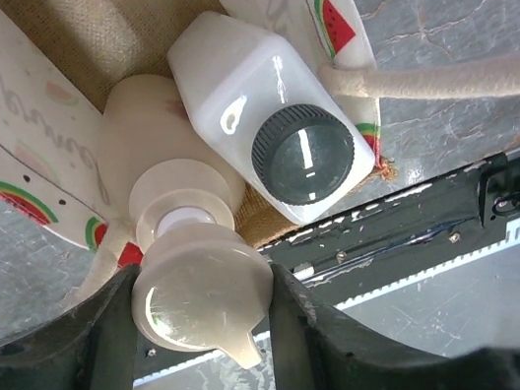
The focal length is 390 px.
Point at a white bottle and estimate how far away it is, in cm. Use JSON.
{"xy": [254, 99], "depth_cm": 13.6}
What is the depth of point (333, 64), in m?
0.168
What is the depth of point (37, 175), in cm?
17.8
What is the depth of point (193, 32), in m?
0.234
